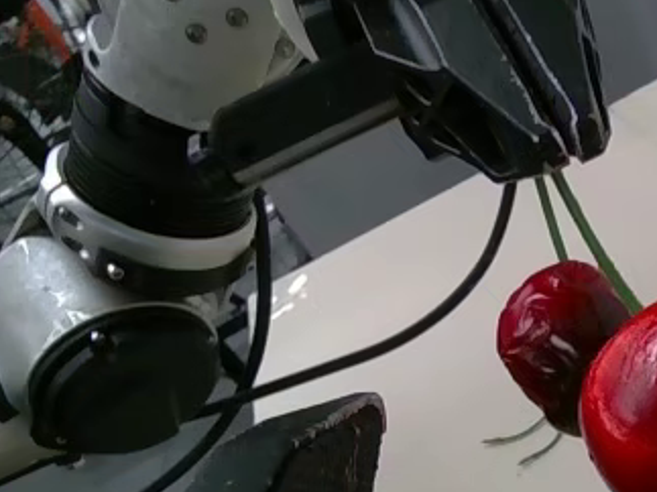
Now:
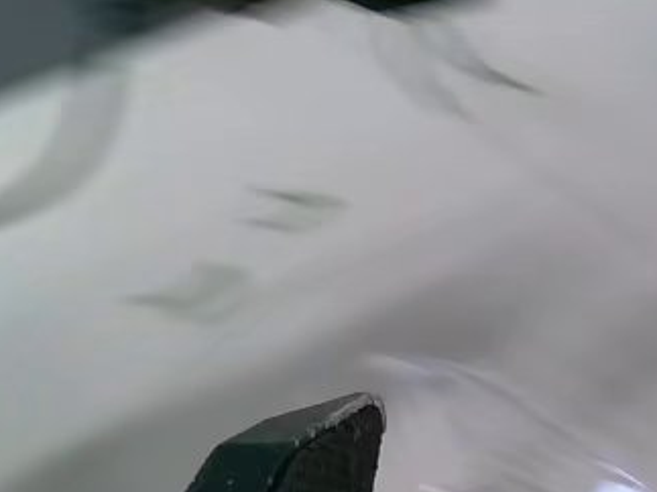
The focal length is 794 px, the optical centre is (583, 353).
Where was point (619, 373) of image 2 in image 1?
out of view
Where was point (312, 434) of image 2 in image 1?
on the gripper
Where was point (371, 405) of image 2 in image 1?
on the gripper
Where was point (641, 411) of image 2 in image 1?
out of view
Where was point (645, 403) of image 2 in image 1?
out of view
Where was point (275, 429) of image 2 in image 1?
on the gripper
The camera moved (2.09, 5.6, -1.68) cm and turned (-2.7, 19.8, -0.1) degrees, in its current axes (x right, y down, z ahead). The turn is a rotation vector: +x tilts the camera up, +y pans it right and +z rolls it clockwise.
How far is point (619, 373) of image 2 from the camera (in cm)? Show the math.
In image 1: out of view, so can't triangulate
Depth ≈ 38.3 cm
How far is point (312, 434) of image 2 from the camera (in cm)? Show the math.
In image 1: it moves with the camera, so can't triangulate
Depth ≈ 7.8 cm
